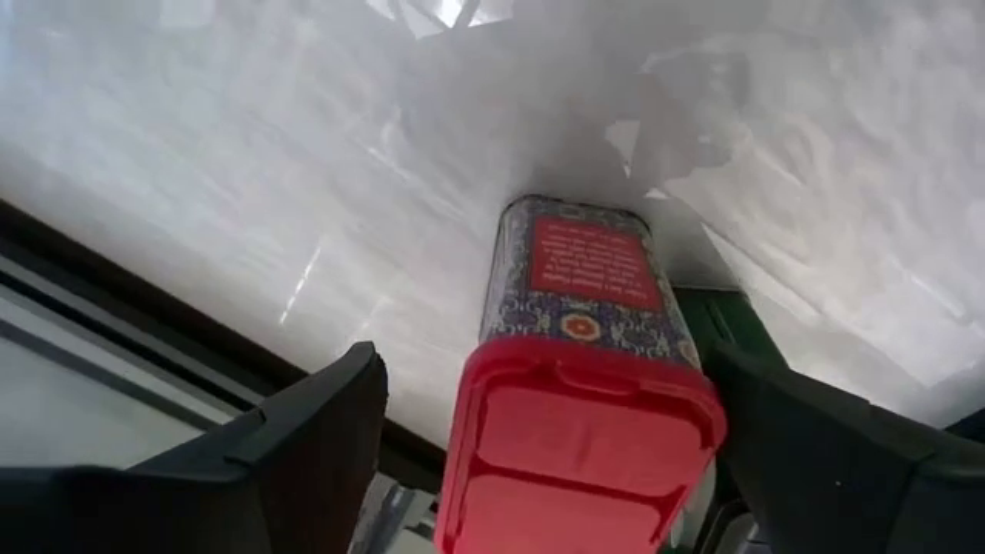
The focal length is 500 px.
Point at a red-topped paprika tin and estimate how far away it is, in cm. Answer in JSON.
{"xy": [577, 387], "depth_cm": 8.1}
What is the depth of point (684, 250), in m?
0.155
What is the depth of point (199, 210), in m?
0.167
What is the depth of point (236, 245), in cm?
17.3
